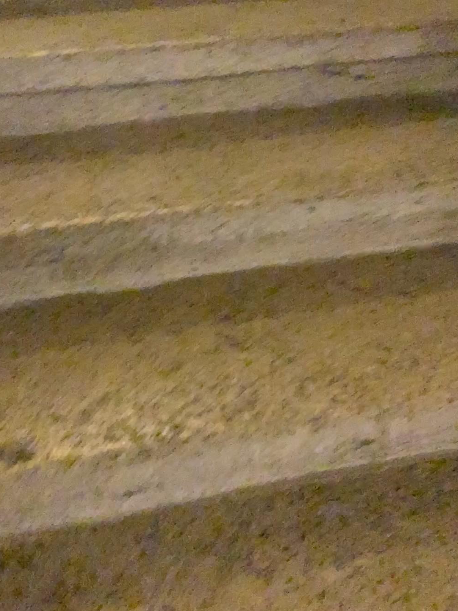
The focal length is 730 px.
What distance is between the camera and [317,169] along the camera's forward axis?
1.23 m

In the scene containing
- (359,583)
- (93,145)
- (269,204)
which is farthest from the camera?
(93,145)

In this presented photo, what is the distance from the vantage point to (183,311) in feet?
3.86

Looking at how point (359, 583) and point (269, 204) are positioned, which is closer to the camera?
point (359, 583)

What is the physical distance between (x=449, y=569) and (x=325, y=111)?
877mm

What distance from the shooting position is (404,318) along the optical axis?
1.16 m

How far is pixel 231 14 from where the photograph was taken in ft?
4.71

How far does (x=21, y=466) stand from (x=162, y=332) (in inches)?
12.1

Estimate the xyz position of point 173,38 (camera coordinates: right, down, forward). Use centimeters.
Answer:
(-10, -50, 135)

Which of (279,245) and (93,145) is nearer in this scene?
(279,245)

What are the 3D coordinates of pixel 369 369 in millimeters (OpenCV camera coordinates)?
(202, 92, 1062)

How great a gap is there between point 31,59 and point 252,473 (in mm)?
815

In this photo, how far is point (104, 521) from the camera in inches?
40.8

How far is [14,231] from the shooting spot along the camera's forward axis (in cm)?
110

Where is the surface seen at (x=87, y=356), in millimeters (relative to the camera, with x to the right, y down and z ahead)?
(-211, 75, 1083)

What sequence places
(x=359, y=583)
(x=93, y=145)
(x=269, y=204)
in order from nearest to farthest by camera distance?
(x=359, y=583) < (x=269, y=204) < (x=93, y=145)

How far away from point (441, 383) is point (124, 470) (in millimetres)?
457

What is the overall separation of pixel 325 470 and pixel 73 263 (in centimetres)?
50

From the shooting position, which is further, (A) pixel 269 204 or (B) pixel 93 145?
(B) pixel 93 145

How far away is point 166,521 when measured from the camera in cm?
104

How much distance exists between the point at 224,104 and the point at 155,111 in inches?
5.3

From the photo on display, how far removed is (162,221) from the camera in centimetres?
115

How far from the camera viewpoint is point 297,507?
41.7 inches
